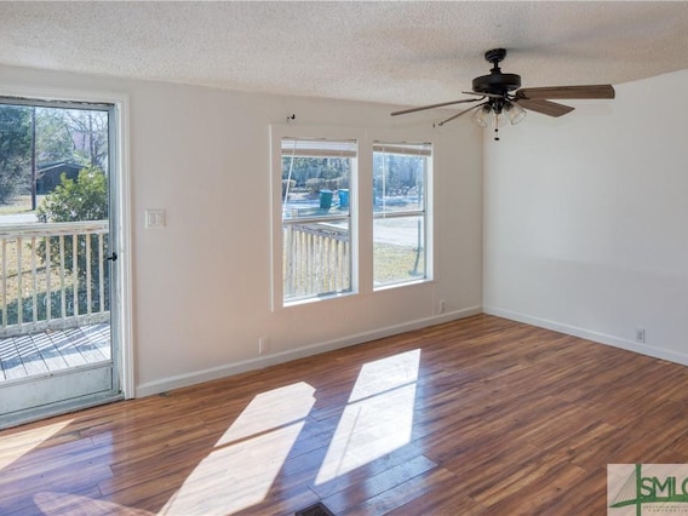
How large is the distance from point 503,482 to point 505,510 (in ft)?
0.75

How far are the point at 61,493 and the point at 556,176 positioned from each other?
178 inches

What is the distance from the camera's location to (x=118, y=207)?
3506mm

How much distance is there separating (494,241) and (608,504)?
140 inches

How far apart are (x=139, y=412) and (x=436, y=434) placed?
1875 millimetres

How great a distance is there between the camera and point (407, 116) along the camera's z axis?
490 cm

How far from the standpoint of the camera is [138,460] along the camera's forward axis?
278 cm

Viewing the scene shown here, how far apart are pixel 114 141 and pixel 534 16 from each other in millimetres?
2630

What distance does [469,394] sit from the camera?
3621 millimetres

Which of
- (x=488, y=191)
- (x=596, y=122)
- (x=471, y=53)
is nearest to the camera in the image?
(x=471, y=53)

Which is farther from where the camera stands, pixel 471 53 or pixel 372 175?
pixel 372 175

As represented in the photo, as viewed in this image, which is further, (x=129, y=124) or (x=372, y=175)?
(x=372, y=175)

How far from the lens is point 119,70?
3256 millimetres

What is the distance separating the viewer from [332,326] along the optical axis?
181 inches

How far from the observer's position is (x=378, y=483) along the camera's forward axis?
2.54 metres

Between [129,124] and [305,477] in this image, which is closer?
[305,477]

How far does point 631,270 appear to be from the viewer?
443 cm

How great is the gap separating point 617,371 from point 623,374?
0.08 m

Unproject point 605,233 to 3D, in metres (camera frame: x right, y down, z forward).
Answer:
(2.27, -0.22, 4.59)

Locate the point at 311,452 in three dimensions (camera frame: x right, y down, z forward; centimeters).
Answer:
(-17, 105, 286)

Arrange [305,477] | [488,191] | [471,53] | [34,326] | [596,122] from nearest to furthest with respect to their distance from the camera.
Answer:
[305,477] → [471,53] → [34,326] → [596,122] → [488,191]

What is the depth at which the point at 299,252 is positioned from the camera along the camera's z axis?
14.6 ft

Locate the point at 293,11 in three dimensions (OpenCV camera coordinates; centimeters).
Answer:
(-22, -108, 232)
